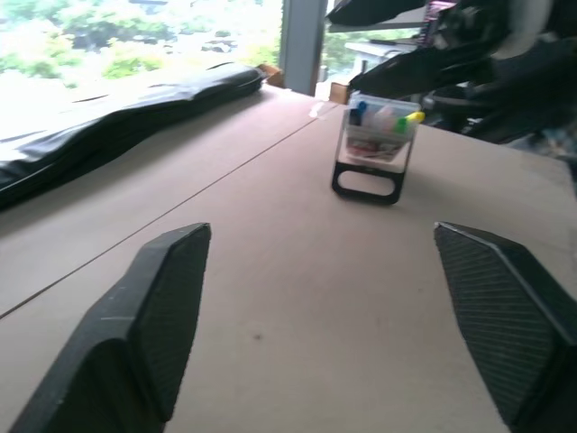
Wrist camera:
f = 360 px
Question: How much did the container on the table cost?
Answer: The photo can't show that.

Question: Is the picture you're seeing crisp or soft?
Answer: Soft and somewhat blurry.

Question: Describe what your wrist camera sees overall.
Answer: Two dark, ridged gripper fingers frame a pale tabletop with a seam running across it. A small container with colourful items in it stands on the table, with dark blurry shapes above it at the upper right. Long black material lies along the left side, next to bright windows with greenery outside.

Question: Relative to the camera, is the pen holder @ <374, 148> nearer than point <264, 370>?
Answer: Nope.

